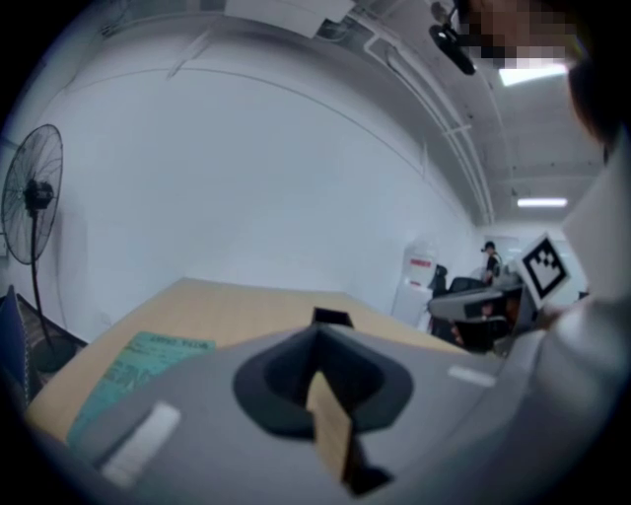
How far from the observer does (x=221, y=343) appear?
0.914 feet

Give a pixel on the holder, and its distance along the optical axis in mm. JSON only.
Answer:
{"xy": [332, 319], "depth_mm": 344}

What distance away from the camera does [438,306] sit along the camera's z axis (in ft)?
0.513

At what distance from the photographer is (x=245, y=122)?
0.653 metres

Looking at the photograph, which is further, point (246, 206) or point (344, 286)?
point (344, 286)

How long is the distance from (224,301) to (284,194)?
2.036 ft

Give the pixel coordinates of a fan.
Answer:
(35,198)

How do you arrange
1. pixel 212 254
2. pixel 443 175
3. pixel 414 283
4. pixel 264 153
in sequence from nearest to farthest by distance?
1. pixel 212 254
2. pixel 264 153
3. pixel 414 283
4. pixel 443 175

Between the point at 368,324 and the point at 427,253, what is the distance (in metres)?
1.007

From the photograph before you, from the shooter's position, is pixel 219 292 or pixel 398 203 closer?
pixel 219 292

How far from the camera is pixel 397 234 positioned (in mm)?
1255

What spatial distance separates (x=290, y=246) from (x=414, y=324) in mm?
1324

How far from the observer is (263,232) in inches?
30.43

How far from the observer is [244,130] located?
0.657 meters

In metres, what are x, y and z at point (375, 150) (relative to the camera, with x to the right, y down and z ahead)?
(0.496, -0.870, 1.076)

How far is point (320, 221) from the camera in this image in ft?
2.995

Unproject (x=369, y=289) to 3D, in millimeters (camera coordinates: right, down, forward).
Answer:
(424, 303, 1149)

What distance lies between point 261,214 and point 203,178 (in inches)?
14.50

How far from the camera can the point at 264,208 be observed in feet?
2.506
